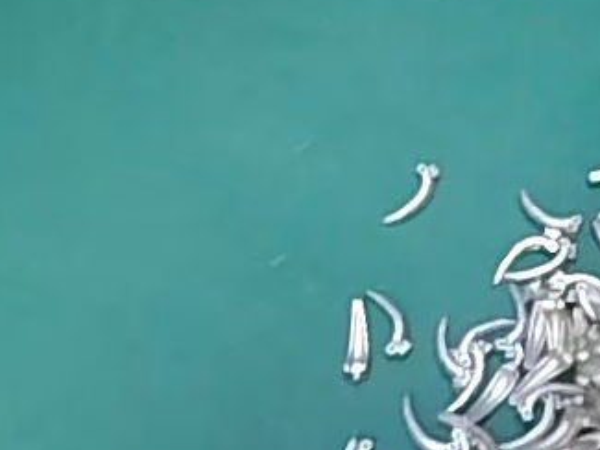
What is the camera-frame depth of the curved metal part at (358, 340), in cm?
28.2
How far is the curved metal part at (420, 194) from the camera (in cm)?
30.2
